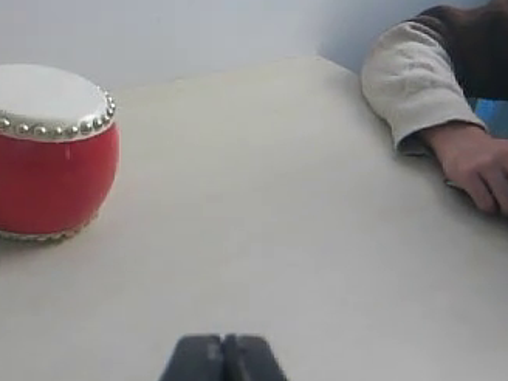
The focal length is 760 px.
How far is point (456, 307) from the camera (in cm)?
63.4
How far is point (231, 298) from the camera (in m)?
0.583
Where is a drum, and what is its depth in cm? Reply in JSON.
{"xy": [30, 132], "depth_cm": 53.3}
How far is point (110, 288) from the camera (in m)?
0.564
